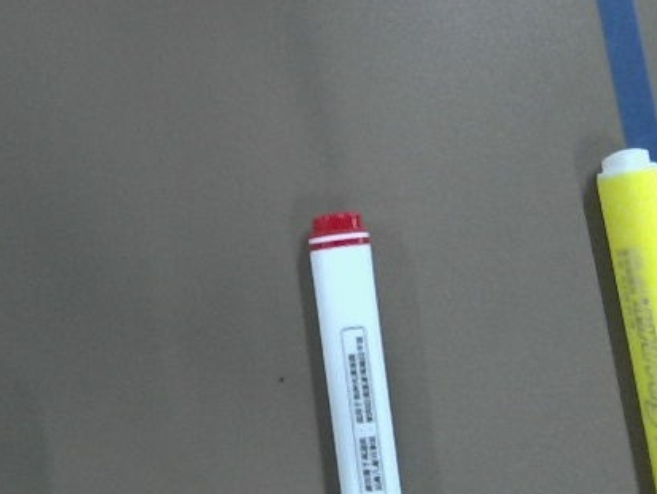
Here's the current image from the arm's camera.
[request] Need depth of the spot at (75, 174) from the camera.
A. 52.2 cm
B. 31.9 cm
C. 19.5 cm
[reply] C. 19.5 cm
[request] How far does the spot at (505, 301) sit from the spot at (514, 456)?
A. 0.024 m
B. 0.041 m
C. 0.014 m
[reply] B. 0.041 m
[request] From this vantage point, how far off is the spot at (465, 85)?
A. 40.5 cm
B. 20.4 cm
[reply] B. 20.4 cm
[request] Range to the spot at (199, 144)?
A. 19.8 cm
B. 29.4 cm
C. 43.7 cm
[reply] A. 19.8 cm
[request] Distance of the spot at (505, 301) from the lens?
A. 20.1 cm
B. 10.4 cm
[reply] A. 20.1 cm
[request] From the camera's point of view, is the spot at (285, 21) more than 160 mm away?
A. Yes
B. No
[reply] A. Yes
